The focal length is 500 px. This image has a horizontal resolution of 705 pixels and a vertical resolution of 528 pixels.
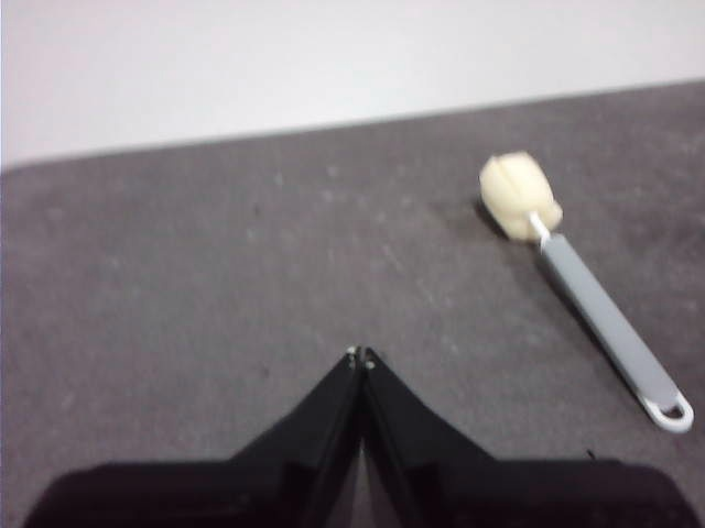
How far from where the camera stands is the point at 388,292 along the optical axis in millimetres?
373

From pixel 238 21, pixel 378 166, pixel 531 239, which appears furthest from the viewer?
pixel 238 21

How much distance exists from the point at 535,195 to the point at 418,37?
421 mm

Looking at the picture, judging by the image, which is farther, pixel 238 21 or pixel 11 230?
pixel 238 21

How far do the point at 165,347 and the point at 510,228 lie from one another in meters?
0.283

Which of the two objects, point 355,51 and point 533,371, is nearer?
point 533,371

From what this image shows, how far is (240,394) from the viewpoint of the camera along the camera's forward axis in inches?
11.52

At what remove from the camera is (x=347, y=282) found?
0.389 metres

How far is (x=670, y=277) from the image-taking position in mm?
368

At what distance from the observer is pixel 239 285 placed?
1.288 ft

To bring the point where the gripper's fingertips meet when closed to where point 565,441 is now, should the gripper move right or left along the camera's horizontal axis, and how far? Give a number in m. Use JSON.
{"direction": "right", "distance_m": 0.102}

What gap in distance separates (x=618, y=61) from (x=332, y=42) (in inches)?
18.38

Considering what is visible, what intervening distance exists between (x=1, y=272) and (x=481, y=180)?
1.390 ft

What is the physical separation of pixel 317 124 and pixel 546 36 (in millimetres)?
373

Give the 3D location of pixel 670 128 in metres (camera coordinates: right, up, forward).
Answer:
(0.406, 0.180, 0.660)

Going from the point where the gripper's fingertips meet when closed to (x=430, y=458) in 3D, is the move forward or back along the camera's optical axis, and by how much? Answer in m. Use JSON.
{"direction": "back", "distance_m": 0.054}

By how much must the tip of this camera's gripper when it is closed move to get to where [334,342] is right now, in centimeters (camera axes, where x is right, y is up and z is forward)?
(-1.7, -2.4, 19.5)

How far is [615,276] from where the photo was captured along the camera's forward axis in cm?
37.3

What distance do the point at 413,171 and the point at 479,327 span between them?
0.972 feet

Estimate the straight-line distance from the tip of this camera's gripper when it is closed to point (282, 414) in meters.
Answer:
0.162

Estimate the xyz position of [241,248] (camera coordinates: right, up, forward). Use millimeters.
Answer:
(-106, 15, 446)

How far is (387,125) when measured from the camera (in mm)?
747

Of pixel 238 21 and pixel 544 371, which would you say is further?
pixel 238 21

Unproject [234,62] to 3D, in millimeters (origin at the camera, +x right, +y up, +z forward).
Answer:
(-173, 278, 688)

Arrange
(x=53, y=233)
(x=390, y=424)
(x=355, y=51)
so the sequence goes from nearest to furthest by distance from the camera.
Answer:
(x=390, y=424) → (x=53, y=233) → (x=355, y=51)

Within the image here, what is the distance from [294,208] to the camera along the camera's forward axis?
0.514 m

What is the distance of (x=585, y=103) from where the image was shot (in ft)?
2.583
